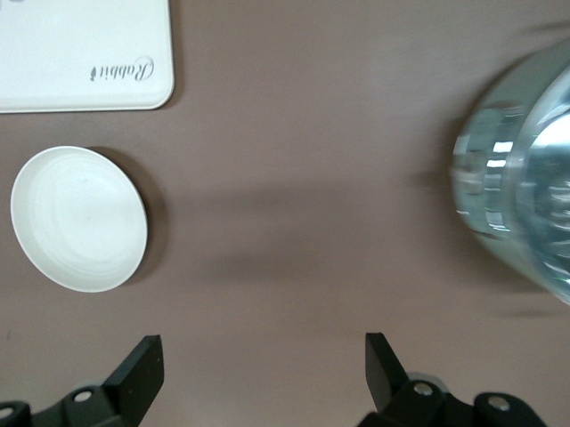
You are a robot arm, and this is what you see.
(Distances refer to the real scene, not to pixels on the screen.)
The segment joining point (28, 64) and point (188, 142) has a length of twenty-three centimetres.
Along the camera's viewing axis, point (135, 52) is forty-two centimetres out.
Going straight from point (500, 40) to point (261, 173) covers twenty-nine centimetres.
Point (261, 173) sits forty-three centimetres from the camera.
